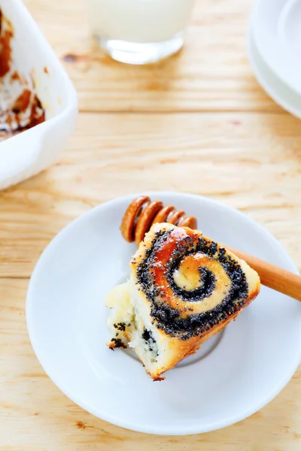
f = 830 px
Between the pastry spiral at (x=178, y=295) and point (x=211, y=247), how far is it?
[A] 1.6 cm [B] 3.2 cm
B
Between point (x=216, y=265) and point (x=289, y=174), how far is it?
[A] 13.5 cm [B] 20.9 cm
A
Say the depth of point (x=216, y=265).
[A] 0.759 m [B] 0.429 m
B
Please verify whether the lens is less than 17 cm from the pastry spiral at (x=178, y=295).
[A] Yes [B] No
B
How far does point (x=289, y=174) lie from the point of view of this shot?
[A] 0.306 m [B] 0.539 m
B
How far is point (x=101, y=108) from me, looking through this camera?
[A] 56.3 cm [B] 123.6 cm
A
